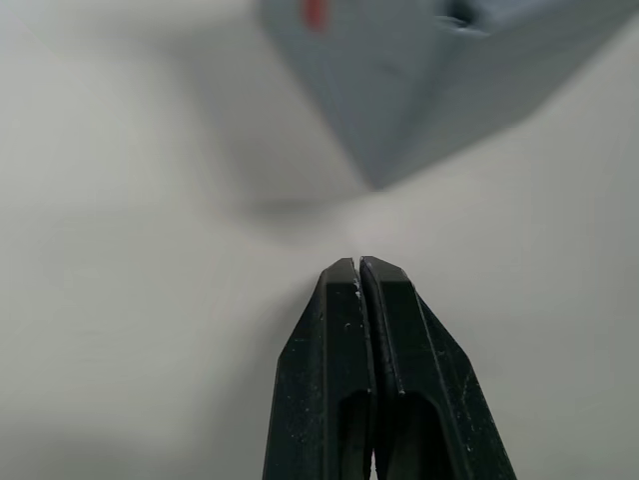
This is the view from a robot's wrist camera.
how far is it the surface at (345,191) to the surface at (414,320)
Answer in cm. Tell me briefly.
The distance is about 5.6cm.
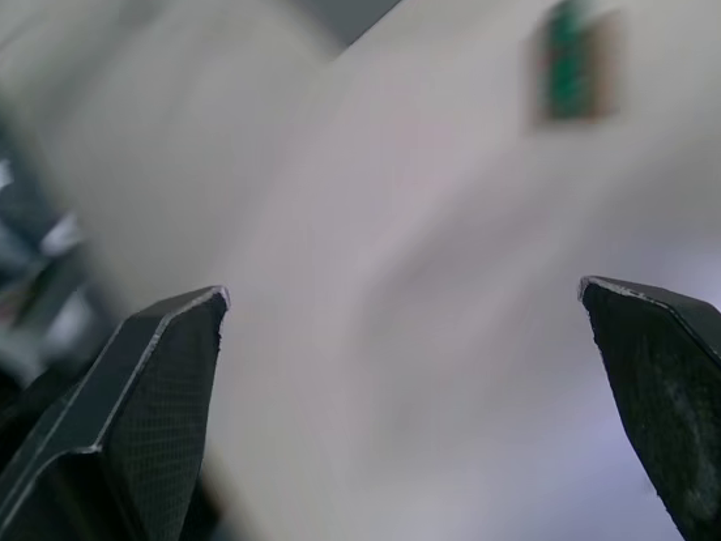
how far is it the surface at (679,401) to the surface at (154,370)
Answer in cm. Tell me briefly.
The distance is about 7.3cm.
